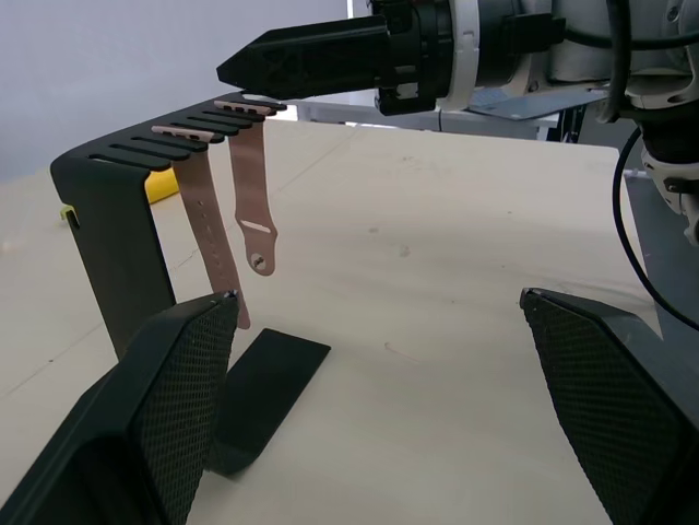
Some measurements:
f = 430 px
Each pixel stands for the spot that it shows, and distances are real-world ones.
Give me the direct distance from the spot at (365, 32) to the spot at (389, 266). Best guess: 22.4 cm.
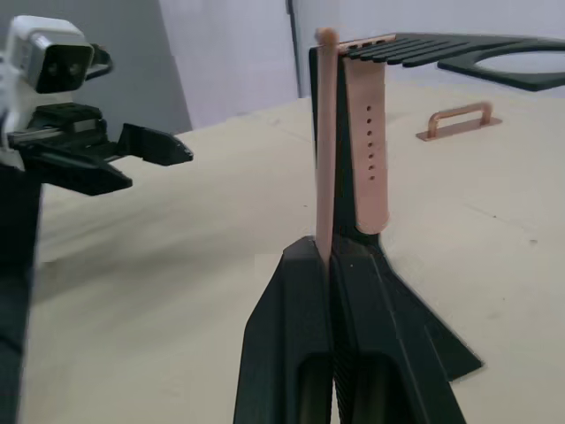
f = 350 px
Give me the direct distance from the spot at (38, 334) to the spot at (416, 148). Best guess: 45.9 cm.
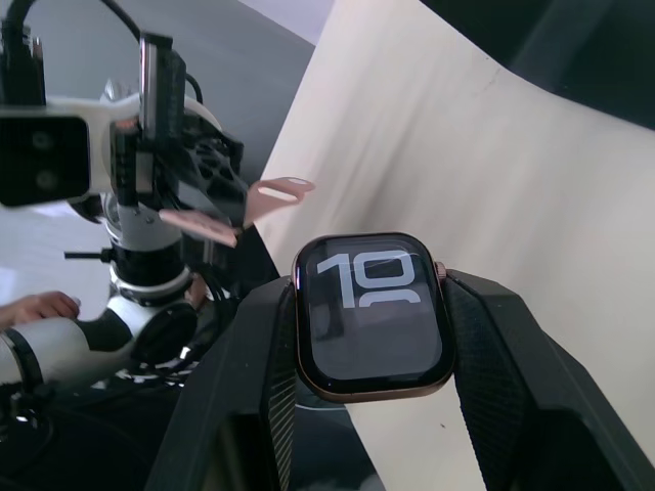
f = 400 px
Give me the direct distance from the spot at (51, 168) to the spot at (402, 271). Best guess: 17.0 cm.
